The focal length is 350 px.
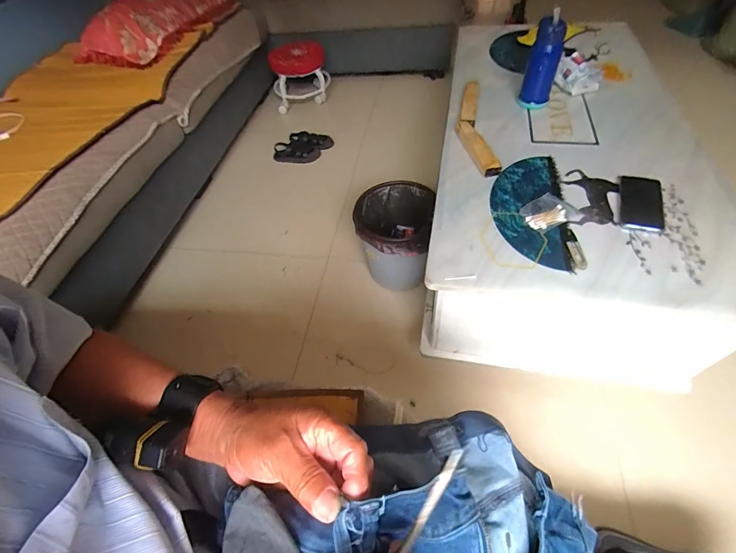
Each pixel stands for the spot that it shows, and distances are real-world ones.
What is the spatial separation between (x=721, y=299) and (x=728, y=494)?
0.512 metres

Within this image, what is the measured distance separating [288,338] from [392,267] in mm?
402

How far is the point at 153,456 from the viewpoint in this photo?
268 millimetres

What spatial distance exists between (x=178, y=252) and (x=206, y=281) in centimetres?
23.0

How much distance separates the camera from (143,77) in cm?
131.0

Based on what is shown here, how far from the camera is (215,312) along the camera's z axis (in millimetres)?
1183

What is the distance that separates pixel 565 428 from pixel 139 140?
1.464 meters

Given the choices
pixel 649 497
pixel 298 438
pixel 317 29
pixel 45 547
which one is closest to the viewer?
pixel 45 547

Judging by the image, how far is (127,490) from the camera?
10.67 inches

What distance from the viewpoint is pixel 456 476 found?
307mm

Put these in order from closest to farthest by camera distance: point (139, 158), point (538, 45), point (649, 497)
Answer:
point (649, 497)
point (538, 45)
point (139, 158)

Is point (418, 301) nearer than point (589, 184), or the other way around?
point (589, 184)

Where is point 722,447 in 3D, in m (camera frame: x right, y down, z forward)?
(0.842, 0.405, 0.839)

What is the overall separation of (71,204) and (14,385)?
93.9cm

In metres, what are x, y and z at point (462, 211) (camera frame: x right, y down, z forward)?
(0.210, -0.146, 0.787)

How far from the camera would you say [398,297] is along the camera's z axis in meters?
1.114

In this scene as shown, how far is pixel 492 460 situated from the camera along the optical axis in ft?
1.281

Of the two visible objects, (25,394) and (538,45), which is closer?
(25,394)

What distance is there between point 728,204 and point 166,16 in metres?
2.061

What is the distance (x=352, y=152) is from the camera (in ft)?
5.488

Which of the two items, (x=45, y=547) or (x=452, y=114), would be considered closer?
(x=45, y=547)

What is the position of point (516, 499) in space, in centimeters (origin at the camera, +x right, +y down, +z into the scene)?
(15.3, 23.0, 36.4)

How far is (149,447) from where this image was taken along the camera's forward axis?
26.8cm
